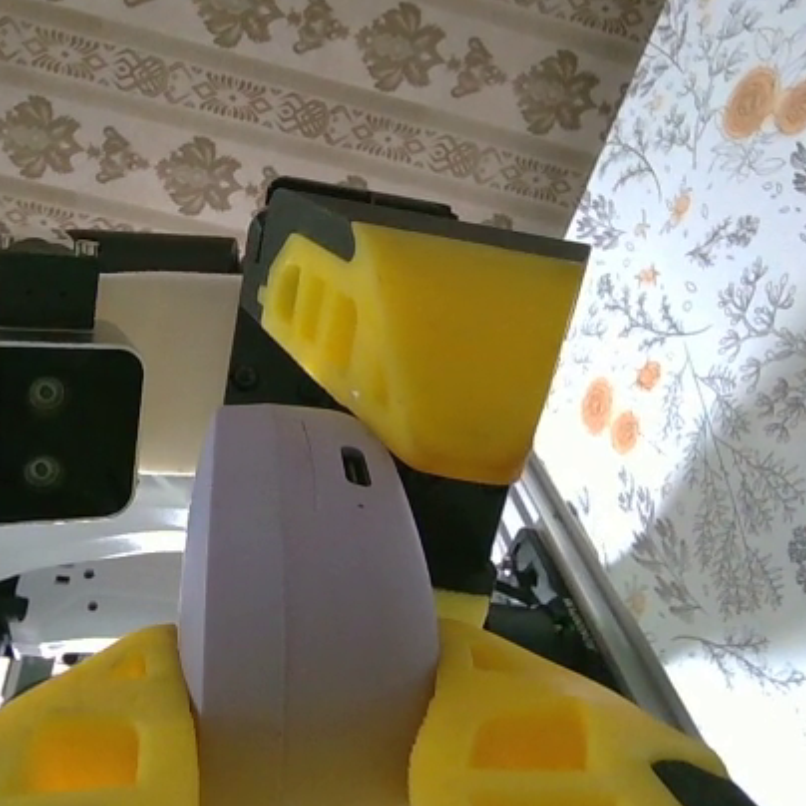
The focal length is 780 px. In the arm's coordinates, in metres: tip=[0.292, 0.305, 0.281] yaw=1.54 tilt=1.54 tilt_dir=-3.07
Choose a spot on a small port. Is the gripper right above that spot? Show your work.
Small port: pixel (356, 469)
Going straight down, the gripper lands at: (301, 673)
Offset right in the picture ~ 0.021 m
Offset up in the picture ~ 0.015 m
Picture right, in the arm's axes = (cos(yaw), sin(yaw)) = (cos(1.54), sin(1.54)) = (0.031, 1.000)
Picture up, in the arm's axes = (-sin(yaw), cos(yaw)) = (-1.000, 0.031)
Move = offset right * picture right + offset up * picture up = 0.021 * (0.031, 1.000) + 0.015 * (-1.000, 0.031) = (-0.014, 0.021) m
Target = tip + move = (0.292, 0.305) + (-0.014, 0.021) = (0.278, 0.326) m
Length of the move = sqrt((-0.014)**2 + 0.021**2) = 0.025 m
Lined up (within 0.02 m)? 0.025 >= 0.02, so no
